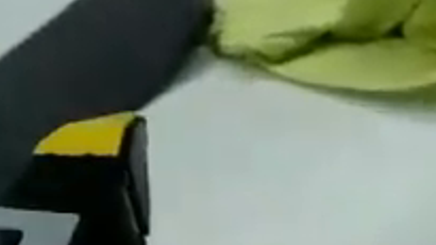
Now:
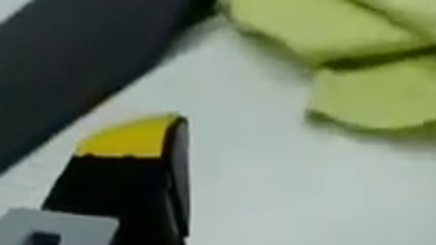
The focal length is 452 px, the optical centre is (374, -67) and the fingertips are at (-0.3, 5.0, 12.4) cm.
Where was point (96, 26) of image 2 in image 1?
[102, 52]
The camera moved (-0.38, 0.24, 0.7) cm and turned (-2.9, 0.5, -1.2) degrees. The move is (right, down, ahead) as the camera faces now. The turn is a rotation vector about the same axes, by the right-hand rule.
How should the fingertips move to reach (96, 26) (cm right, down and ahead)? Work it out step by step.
Match in image 1: (102, 52)
Lens distortion: too large to triangulate
Depth ≈ 25.3 cm
Right of the camera ≈ -18.3 cm
Down from the camera ≈ 6.1 cm
Offset = (right, down, depth) - fingertips = (-18.3, 6.1, 25.3) - (-0.3, 5.0, 12.4) = (-18.0, 1.1, 12.9) cm
Is that point where the fingertips would close? no
